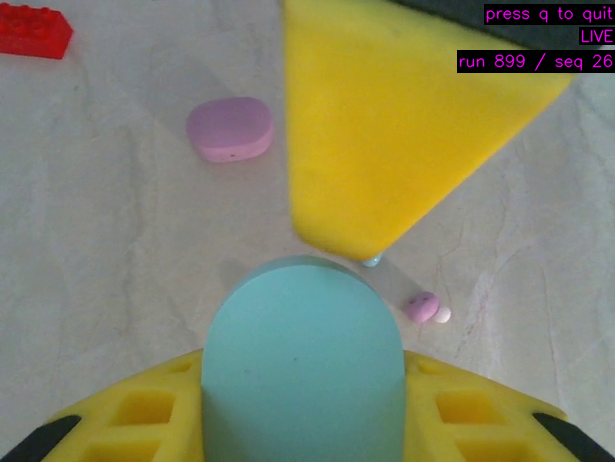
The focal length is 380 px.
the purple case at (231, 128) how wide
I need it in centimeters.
5.7 centimetres
